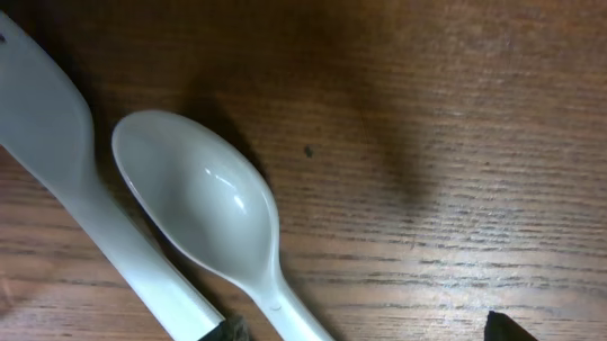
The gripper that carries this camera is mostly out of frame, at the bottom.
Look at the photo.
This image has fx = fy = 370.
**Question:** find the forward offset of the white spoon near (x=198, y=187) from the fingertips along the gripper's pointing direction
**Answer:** 1.9 cm

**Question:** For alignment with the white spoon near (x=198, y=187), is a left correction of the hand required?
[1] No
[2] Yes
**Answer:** 2

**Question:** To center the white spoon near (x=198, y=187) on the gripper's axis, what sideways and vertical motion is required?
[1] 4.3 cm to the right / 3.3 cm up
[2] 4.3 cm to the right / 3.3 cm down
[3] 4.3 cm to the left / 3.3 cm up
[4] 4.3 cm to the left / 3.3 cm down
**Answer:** 3

